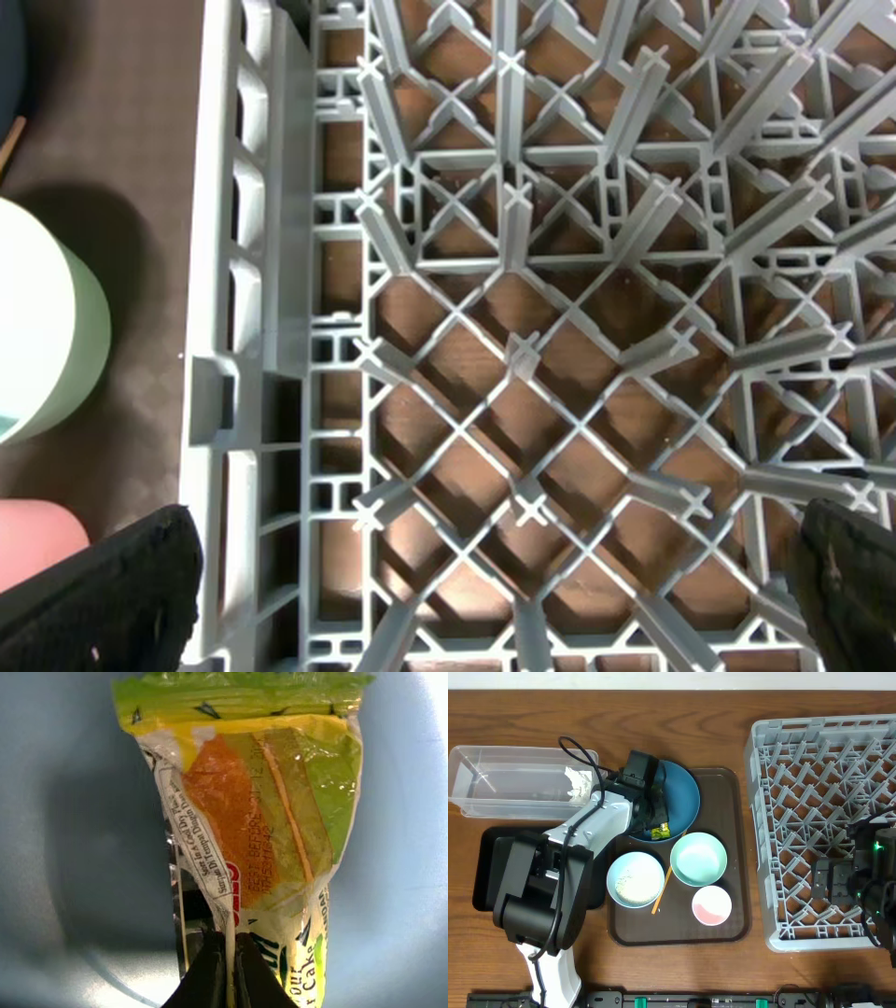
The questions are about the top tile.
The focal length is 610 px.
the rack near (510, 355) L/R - right
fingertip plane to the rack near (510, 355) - 0.171 m
